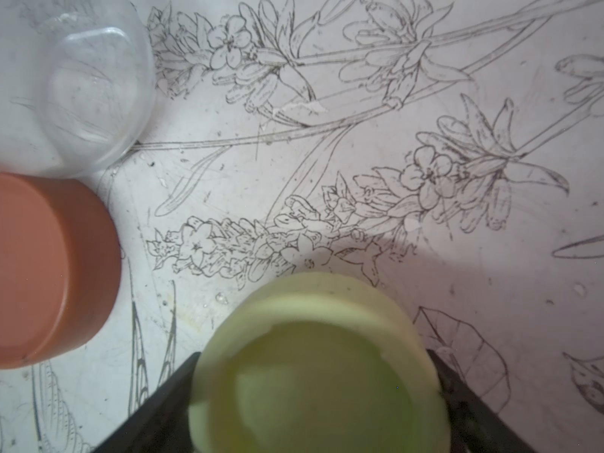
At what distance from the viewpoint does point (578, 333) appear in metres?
0.086

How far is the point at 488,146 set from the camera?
0.092 metres

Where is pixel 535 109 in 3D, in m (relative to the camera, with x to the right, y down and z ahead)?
(0.085, -0.040, 0.089)

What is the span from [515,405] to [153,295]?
0.153 metres

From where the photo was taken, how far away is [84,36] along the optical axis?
0.427 feet

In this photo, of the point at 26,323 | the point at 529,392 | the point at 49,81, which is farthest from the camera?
the point at 49,81

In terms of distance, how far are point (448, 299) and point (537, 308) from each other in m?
0.030

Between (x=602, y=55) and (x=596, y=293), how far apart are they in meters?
0.078

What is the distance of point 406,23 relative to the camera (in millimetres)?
98

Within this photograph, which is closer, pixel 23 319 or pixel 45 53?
pixel 23 319

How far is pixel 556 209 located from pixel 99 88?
204 millimetres

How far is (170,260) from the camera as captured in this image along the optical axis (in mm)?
120

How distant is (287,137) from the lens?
108mm

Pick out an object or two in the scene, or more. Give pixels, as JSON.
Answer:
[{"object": "round pale green lid", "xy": [319, 392]}]

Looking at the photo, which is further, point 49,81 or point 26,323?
point 49,81

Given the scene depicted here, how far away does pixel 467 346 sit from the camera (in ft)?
0.307

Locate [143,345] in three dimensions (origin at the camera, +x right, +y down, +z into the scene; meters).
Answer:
(-0.074, 0.052, 0.123)

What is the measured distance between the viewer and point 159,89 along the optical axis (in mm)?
122
